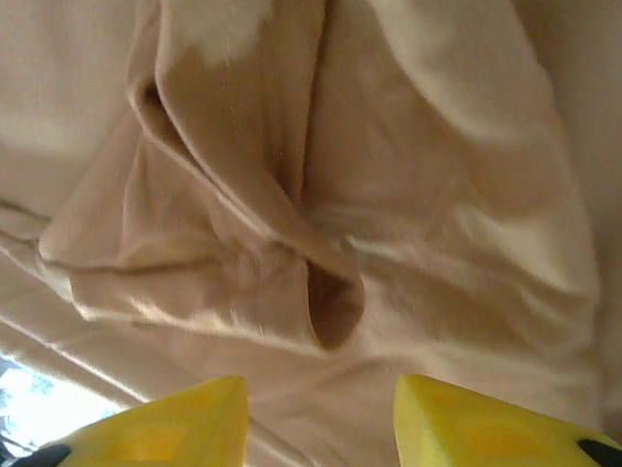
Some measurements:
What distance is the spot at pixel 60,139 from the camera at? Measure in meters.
0.117 m

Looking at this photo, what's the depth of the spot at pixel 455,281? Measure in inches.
3.7 in

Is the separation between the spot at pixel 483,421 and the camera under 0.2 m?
Yes

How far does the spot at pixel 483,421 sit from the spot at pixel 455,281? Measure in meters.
0.032 m

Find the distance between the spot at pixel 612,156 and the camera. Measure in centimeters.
7.2 cm

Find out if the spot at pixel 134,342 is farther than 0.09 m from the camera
Yes

